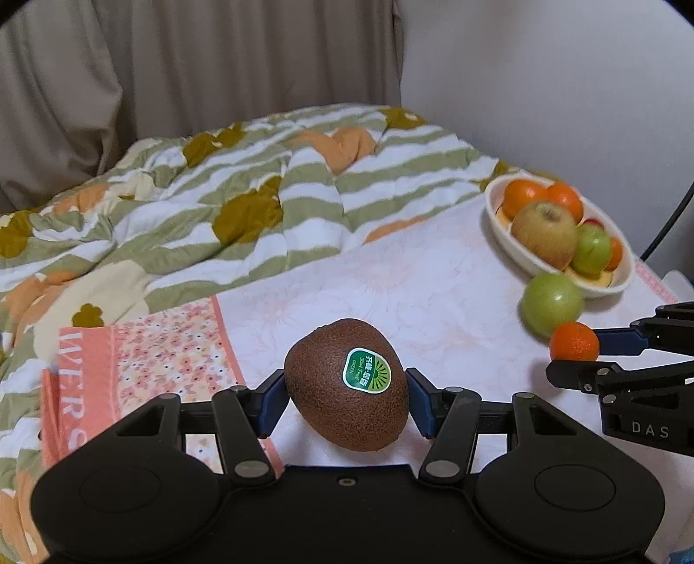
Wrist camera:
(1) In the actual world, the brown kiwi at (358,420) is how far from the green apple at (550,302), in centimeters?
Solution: About 19cm.
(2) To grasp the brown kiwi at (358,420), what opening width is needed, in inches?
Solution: About 2in.
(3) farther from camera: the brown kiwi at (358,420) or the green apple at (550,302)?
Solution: The green apple.
